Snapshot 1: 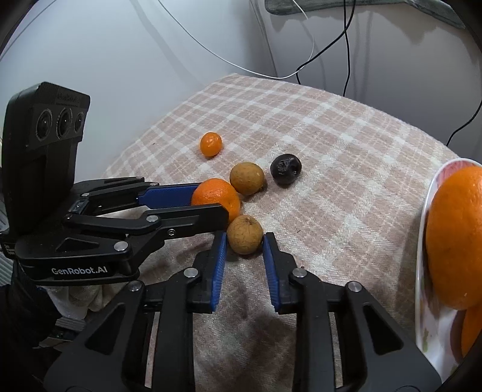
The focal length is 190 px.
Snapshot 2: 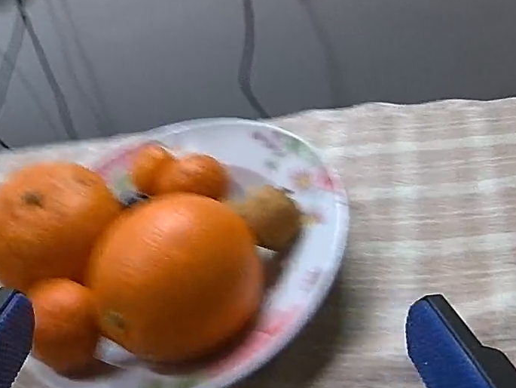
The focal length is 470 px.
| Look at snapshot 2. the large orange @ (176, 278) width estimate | 0.07 m |
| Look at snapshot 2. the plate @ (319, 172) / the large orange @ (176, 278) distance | 0.10 m |
